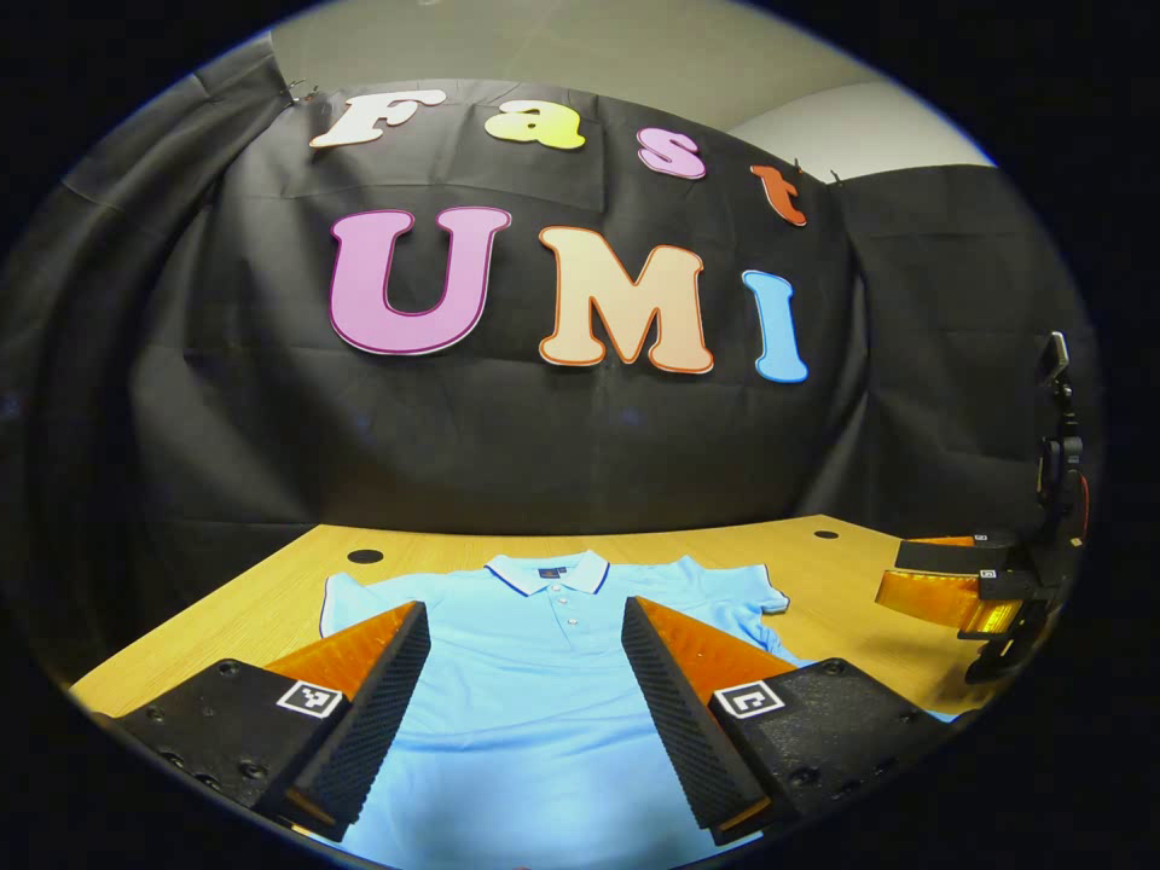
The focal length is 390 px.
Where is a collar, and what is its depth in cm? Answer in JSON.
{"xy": [587, 566], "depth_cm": 49.3}
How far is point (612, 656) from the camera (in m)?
0.288
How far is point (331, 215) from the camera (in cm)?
55.2
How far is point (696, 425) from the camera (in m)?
0.657
